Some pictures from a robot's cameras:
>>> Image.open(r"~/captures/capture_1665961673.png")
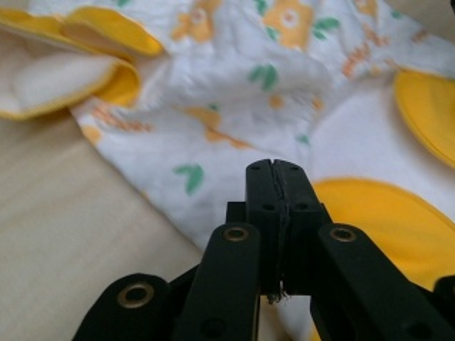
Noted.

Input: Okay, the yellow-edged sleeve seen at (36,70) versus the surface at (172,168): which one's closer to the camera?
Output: The surface at (172,168).
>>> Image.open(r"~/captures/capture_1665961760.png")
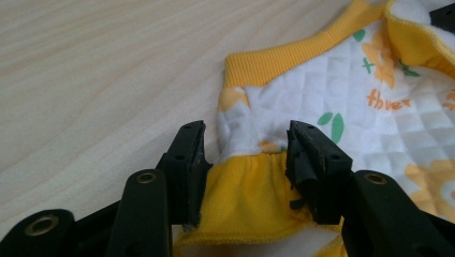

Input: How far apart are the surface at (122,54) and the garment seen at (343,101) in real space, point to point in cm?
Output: Roughly 12.4 cm.
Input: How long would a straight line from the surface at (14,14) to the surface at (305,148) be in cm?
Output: Roughly 17.3 cm.
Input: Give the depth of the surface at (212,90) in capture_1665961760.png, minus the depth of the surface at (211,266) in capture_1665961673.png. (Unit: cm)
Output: 7.0 cm.
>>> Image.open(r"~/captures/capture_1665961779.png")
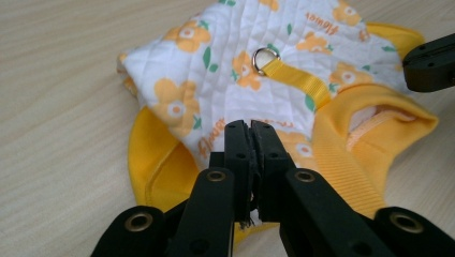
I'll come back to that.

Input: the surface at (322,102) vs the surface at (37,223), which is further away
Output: The surface at (322,102).
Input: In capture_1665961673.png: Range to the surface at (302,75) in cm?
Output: Roughly 15.9 cm.
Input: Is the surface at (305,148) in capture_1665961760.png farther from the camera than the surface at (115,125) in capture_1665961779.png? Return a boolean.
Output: False
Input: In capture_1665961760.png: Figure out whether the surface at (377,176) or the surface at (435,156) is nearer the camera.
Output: The surface at (377,176).
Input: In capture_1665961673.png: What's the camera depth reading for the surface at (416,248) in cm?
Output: Roughly 11.4 cm.
